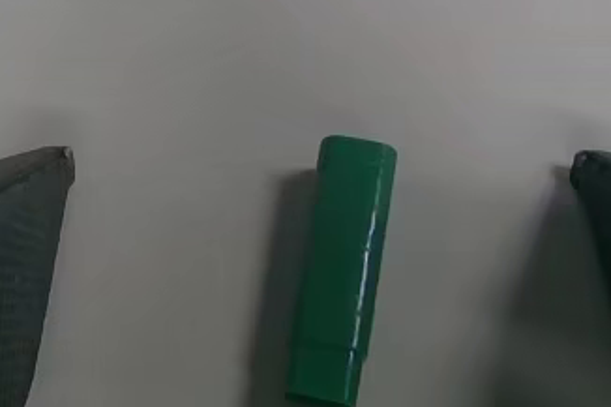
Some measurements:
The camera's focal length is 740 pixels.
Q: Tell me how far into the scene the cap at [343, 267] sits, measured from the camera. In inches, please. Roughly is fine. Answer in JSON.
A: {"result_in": 3}
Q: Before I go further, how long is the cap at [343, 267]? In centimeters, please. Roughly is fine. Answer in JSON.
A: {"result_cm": 3}
